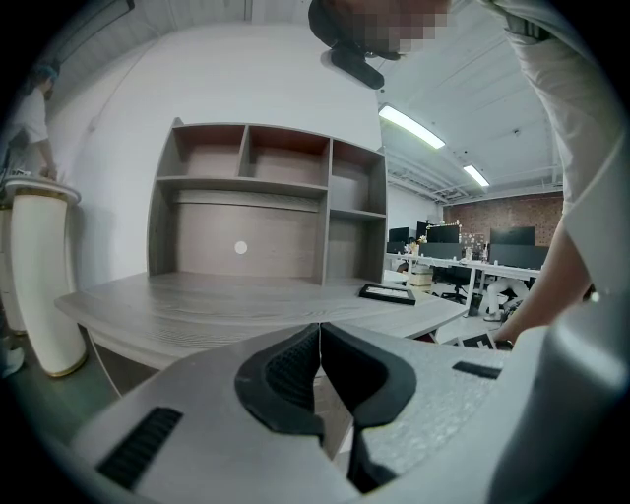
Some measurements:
farther object (the spot at <389, 151> | the spot at <379, 210>) ... spot at <389, 151>
the spot at <336, 215> z distance from camera (m) ... 0.59
more distant: the spot at <297, 264> or the spot at <401, 168> ... spot at <401, 168>
measured distance the spot at <389, 151> to the spot at <379, 210> (m) ... 2.92
the spot at <408, 191> depth from viewpoint (m) ... 4.19
measured distance the spot at <336, 215> to the spot at <401, 168> (m) ... 3.87
distance from the spot at <426, 159> to the spot at <297, 264> (m) ... 3.84
